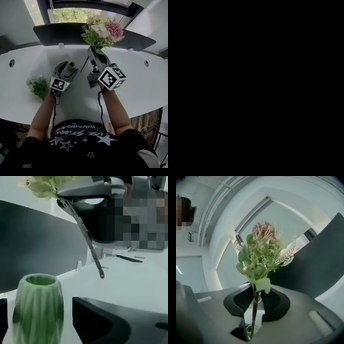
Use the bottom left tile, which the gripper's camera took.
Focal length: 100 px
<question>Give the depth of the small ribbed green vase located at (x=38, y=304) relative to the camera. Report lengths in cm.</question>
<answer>6.8 centimeters</answer>
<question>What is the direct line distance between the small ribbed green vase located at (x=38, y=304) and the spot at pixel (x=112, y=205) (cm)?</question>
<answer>16.6 centimeters</answer>
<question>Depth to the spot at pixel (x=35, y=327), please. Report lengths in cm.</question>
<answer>6.6 centimeters</answer>
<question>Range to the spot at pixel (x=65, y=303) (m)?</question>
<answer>0.266 meters</answer>
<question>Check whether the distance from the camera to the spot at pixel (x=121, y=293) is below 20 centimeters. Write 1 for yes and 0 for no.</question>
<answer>0</answer>
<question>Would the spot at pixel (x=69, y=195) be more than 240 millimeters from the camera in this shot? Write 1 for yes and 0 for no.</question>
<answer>0</answer>
